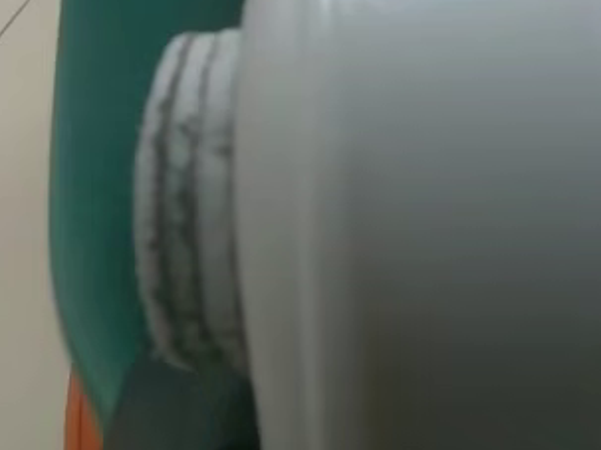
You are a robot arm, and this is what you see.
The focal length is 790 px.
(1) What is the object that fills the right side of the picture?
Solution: It is a smooth, blurry grey-white object with a rounded edge, too close to identify for certain.
(2) How far from the camera would you say the point at (544, 260) is?
Solution: 2.0 inches
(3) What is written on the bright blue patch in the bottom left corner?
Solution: That patch is orange, with no visible writing.
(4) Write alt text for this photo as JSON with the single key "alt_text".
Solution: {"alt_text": "Blurry close-up of a smooth grey-white object beside a ridged white piece, with a green surface behind them."}
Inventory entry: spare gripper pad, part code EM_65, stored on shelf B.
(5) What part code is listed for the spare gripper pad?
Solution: The part code listed for the spare gripper pad is EM_65.
